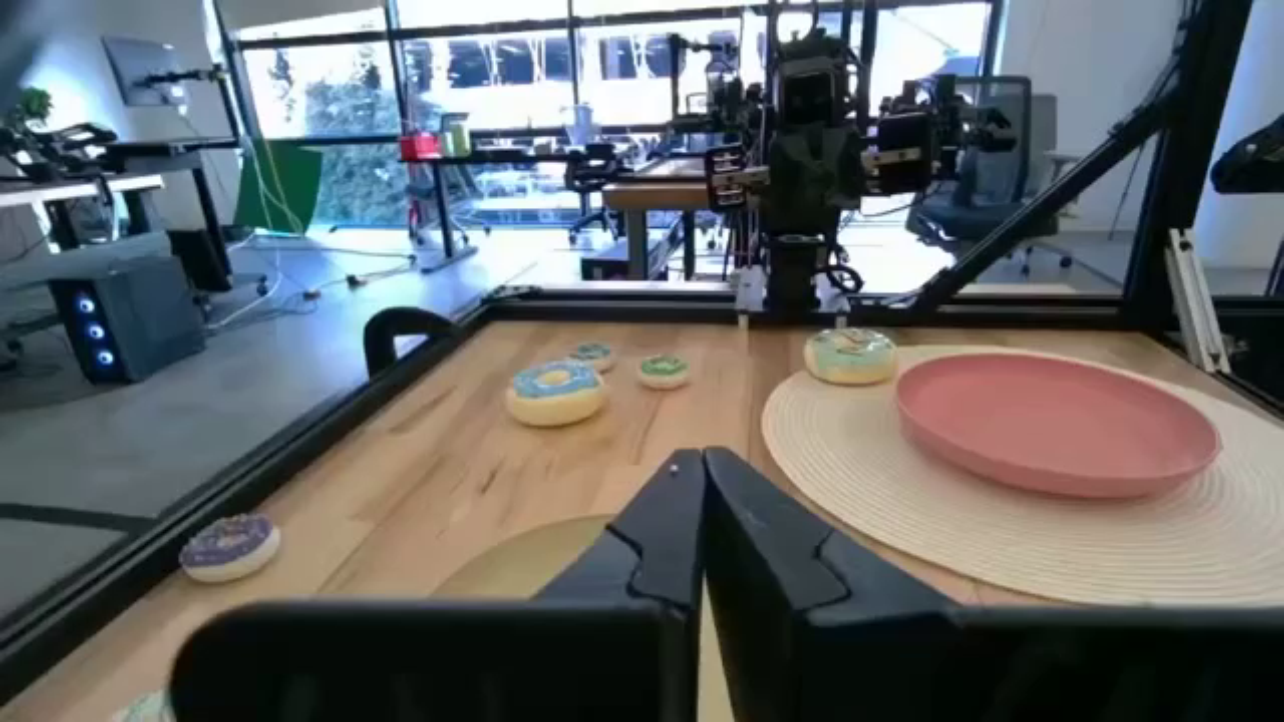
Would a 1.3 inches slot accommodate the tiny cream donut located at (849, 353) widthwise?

nope

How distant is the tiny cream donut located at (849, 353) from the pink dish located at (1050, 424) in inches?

6.7 inches

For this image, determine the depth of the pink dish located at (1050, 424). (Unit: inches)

18.5 inches

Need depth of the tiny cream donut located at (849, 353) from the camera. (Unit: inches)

23.2 inches

